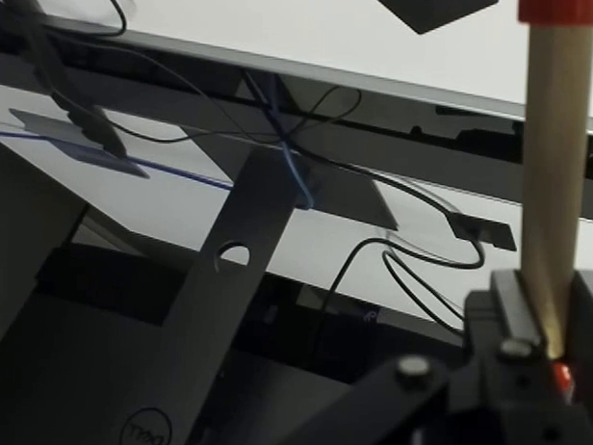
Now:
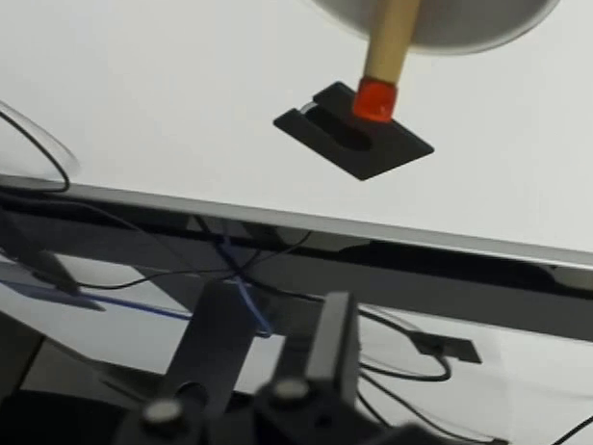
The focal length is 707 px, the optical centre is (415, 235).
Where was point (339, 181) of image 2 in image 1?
[395, 35]
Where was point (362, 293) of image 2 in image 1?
[409, 168]
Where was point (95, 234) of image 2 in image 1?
[145, 91]
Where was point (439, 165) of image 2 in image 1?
[502, 18]
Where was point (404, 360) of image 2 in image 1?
[440, 245]
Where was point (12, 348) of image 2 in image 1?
[57, 212]
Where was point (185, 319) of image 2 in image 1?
[226, 189]
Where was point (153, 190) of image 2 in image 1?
[207, 39]
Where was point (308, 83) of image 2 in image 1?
out of view
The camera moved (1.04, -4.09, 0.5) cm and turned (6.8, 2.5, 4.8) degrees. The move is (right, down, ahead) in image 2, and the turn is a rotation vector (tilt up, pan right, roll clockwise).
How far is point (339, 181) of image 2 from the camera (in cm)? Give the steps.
Match in image 1: (395, 35)
Lens distortion: small
Without the rotation = (395, 35) rotated by (-6.8, -2.5, -4.8) degrees = (352, 126)
Disparity in y = 126 - 181 = -55 px
Pixels from centre = 126 - 235 = -109 px
Depth = (focal length * move down - pixels from centre * move ahead) / disparity = (707 * (-4.09) - (-109) * 0.5) / (-55) = (-2891.63 - (-54.5)) / (-55) = -2837.13 / (-55) = 51.6 cm
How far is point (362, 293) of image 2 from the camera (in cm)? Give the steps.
Match in image 1: (409, 168)
Lens distortion: small
Without the rotation = (409, 168) rotated by (-6.8, -2.5, -4.8) degrees = (376, 254)
Disparity in y = 254 - 293 = -39 px
Pixels from centre = 254 - 235 = 19 px
Depth = (focal length * move down - pixels from centre * move ahead) / disparity = (707 * (-4.09) - 19 * 0.5) / (-39) = (-2891.63 - 9.5) / (-39) = -2901.13 / (-39) = 74.4 cm
